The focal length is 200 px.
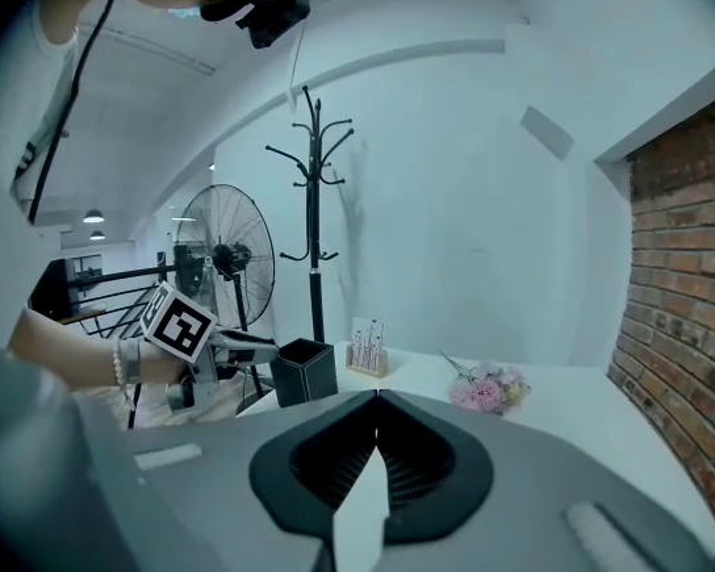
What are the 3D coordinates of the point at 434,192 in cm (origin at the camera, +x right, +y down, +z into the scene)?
(30.6, -38.5, 73.4)

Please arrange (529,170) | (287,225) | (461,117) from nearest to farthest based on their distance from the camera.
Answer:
1. (529,170)
2. (461,117)
3. (287,225)

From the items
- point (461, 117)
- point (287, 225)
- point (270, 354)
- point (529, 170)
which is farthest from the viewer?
point (287, 225)

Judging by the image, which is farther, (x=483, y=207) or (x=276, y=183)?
(x=276, y=183)

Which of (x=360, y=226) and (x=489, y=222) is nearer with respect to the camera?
(x=489, y=222)

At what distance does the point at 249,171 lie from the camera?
120.1 centimetres

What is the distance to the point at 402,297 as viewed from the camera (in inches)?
33.73

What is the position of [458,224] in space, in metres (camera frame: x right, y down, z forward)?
(0.392, -0.249, 0.710)

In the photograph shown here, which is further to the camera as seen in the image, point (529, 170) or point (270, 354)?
point (529, 170)

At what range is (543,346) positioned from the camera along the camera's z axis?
59.3 centimetres

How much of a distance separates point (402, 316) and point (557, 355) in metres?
0.712

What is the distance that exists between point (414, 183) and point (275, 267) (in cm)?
88.9

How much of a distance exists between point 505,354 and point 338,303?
819 millimetres

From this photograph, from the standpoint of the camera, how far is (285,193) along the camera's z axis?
1065mm

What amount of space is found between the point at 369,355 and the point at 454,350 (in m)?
0.522

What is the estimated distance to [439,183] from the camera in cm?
71.9

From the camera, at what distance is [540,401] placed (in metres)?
0.263

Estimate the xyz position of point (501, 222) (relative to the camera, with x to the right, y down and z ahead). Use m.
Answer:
(0.544, -0.250, 0.632)

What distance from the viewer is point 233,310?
121.4 cm

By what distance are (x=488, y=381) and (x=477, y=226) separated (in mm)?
616

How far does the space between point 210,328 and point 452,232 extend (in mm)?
799

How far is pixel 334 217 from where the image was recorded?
37.88 inches

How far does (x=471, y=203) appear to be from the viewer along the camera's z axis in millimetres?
675
